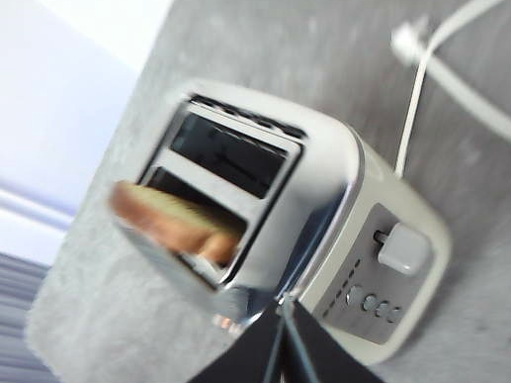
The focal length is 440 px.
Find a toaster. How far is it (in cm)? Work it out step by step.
Position in the image: (340, 238)
Edges: (232, 332), (333, 119)
Size in the image = √((333 − 232)² + (332 − 119)²) = 236 px
Actual size ≈ 14.9 cm
Distance from the camera = focal length × actual size ÷ size in the image = 440 × 14.9 ÷ 236 = 27.8 cm
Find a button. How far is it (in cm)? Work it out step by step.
Position in the image: (404, 252)
Edges: (385, 240), (426, 259)
Size in the image = √((426 − 385)² + (259 − 240)²) = 45 px
Actual size ≈ 2.6 cm
Distance from the camera = focal length × actual size ÷ size in the image = 440 × 2.6 ÷ 45 = 25.4 cm
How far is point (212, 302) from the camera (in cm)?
29.2
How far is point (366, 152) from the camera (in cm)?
26.3
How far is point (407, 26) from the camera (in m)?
0.481
